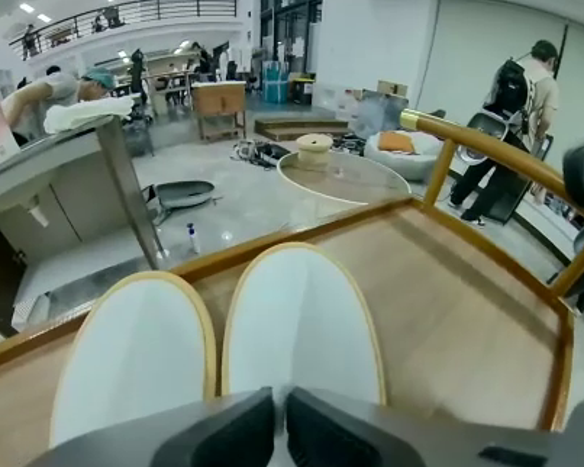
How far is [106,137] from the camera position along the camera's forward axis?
0.442 metres

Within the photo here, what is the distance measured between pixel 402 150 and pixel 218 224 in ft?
6.768

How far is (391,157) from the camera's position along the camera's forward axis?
2185 mm

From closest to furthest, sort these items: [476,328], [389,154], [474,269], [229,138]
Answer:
[476,328], [474,269], [389,154], [229,138]

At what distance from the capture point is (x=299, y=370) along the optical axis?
118 millimetres

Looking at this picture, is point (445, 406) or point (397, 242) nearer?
point (445, 406)

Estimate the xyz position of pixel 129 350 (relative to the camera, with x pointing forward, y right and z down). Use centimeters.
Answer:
(10.3, -10.2, 6.9)

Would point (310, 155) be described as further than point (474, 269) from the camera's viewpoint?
Yes

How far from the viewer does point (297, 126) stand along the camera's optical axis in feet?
10.317

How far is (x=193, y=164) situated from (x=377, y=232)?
232.9 centimetres

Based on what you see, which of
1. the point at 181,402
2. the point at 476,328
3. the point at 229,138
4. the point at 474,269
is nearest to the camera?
the point at 181,402

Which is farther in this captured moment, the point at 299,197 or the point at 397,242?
the point at 299,197

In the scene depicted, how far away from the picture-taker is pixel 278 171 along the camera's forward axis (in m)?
0.908

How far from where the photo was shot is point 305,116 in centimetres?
341.4

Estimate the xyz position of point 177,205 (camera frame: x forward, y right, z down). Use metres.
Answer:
(1.415, -0.779, -0.217)

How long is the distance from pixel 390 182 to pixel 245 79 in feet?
18.080

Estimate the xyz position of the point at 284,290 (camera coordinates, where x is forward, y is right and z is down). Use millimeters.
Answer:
(149, -5, 40)

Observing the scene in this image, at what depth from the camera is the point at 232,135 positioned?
9.711 feet

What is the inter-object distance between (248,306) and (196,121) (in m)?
3.386

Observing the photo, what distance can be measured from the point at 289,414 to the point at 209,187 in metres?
1.704

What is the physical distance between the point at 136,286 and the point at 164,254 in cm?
113.9

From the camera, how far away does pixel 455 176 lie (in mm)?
2622

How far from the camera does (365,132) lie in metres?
3.187
